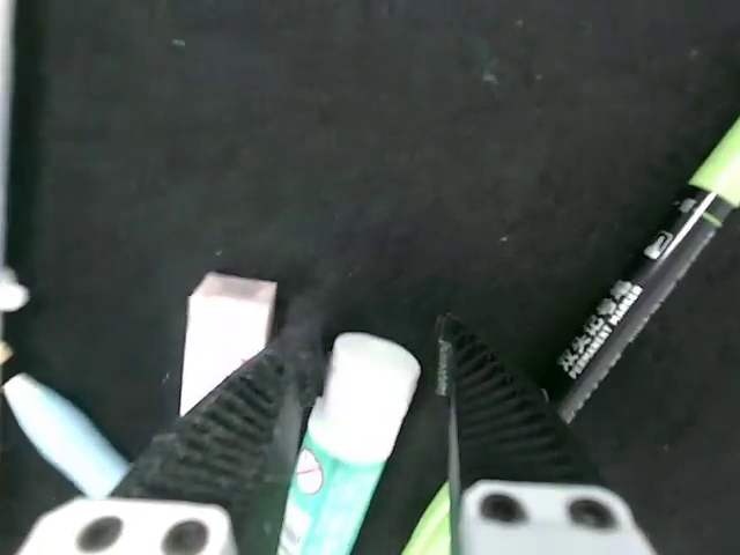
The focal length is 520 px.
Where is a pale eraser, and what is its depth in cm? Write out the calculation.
Position in the image: (226, 330)
Edges: (185, 342), (260, 349)
Size in pixels = sqrt((260 - 185)^2 + (349 - 342)^2) = 75 px
True size: about 1.7 cm
Depth = focal length * true size / size in pixels = 520 * 1.7 / 75 = 11.8 cm
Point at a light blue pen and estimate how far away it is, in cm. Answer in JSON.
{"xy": [64, 434], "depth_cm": 13.3}
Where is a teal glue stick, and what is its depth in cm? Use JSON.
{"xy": [353, 409], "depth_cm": 12.0}
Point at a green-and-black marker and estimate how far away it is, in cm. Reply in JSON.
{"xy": [648, 279], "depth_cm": 11.7}
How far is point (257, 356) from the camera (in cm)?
11.6
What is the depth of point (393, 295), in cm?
12.4
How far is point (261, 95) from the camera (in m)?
0.111
